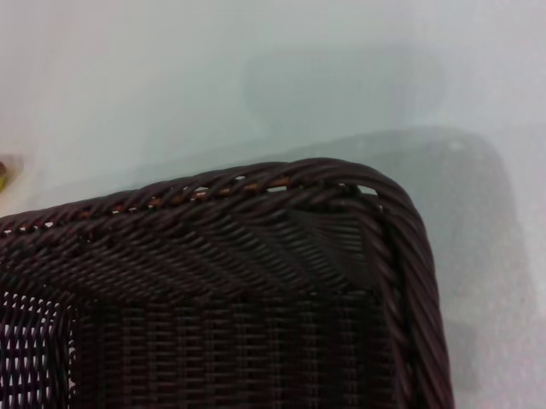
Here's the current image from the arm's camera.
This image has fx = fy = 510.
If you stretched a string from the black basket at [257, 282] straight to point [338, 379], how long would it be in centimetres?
6.5 cm

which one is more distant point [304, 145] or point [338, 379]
point [304, 145]

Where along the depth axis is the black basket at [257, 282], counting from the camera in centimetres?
27.7 cm

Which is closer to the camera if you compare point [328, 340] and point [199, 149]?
point [328, 340]

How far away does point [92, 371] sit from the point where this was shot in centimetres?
33.1 cm

